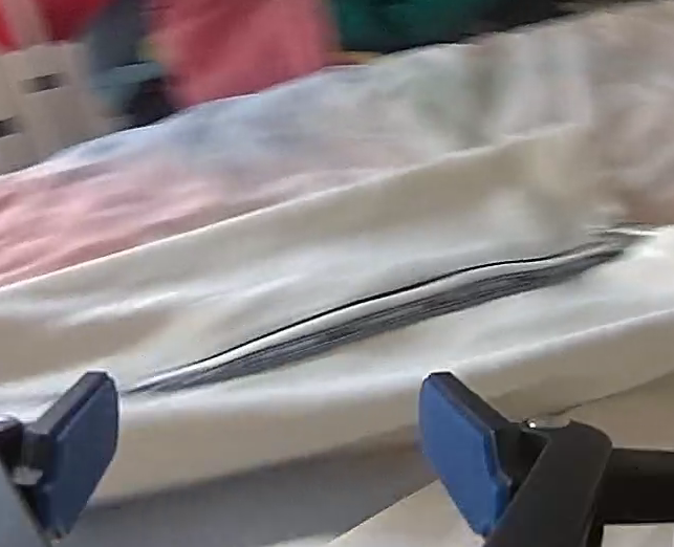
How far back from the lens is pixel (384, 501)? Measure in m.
The distance between the lens and pixel (384, 501) is 0.319 meters.
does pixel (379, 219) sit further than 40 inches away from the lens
no
